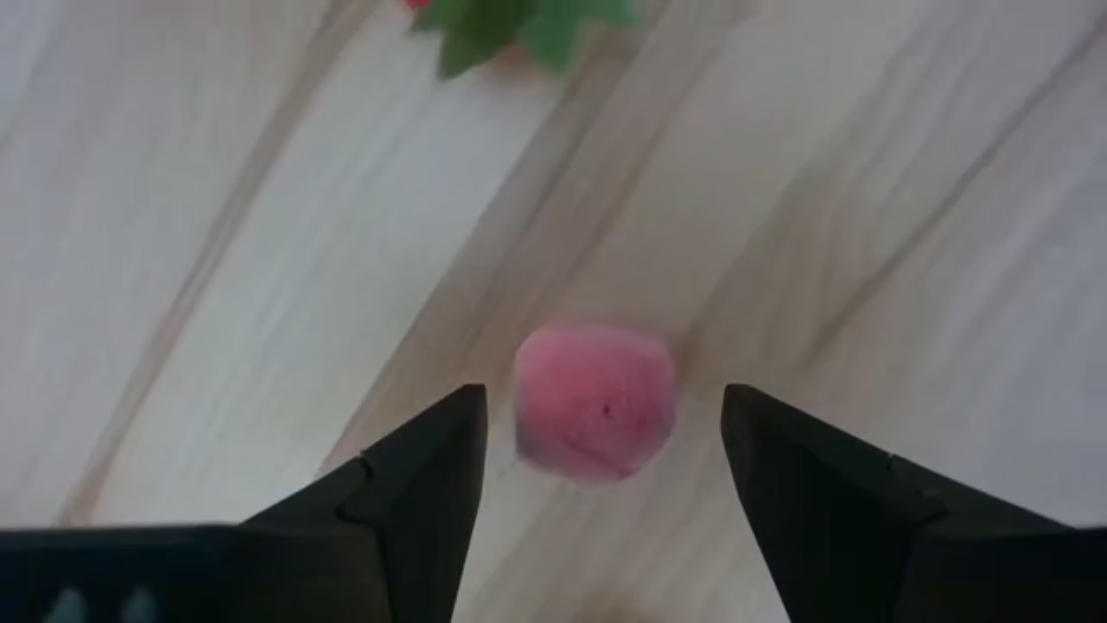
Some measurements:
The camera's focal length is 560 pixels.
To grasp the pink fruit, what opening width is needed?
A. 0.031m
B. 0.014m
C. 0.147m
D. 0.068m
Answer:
A
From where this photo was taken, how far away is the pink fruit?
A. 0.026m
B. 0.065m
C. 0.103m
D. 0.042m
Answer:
C
